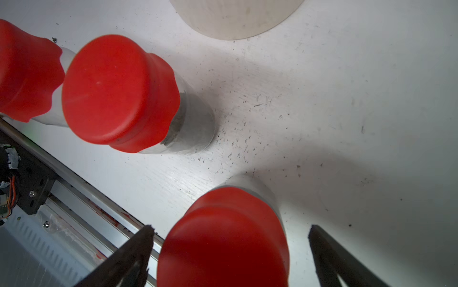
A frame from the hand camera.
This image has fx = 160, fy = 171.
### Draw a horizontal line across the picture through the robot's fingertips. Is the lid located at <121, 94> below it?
No.

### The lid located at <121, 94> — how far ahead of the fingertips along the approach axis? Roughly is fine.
Something like 3 cm.

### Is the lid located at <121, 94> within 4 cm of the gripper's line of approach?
no

